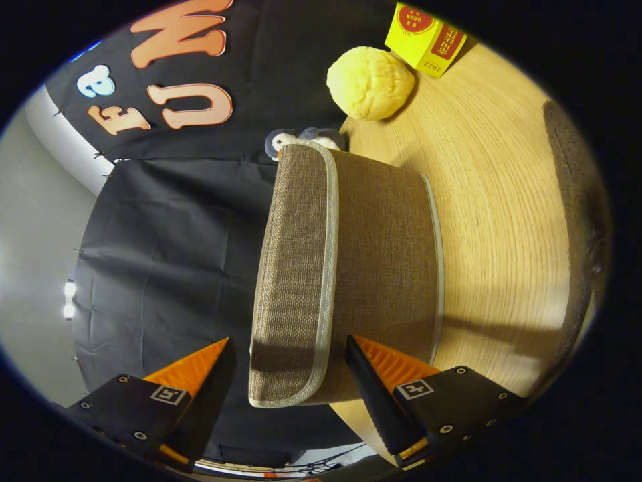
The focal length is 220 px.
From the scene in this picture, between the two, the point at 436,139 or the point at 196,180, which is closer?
the point at 436,139

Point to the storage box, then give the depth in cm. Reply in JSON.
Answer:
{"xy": [385, 268], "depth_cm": 17.2}

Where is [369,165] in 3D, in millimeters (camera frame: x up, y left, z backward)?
(84, -49, -200)

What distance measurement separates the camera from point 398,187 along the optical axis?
206 millimetres

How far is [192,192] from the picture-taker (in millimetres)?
971

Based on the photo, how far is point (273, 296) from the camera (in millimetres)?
125

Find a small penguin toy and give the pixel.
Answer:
(301, 139)

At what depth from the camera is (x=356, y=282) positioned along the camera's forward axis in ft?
0.525

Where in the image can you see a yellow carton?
(424, 36)

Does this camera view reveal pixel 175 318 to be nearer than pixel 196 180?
Yes

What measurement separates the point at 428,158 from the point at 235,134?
86.8cm

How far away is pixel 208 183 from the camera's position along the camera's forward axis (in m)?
0.985

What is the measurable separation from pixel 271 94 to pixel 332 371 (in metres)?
0.799

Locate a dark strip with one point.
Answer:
(574,200)

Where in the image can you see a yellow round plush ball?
(370, 83)

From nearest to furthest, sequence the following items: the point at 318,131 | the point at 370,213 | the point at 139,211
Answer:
the point at 370,213 < the point at 318,131 < the point at 139,211

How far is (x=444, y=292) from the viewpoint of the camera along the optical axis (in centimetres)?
18.6

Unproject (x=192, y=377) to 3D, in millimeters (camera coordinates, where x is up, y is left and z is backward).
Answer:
(-77, 60, -74)

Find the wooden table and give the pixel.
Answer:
(498, 200)

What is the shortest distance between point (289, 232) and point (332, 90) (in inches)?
11.95

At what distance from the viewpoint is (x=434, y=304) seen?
18.0 centimetres

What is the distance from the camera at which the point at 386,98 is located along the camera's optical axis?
24.0 cm

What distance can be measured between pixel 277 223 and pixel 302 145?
8.3 cm
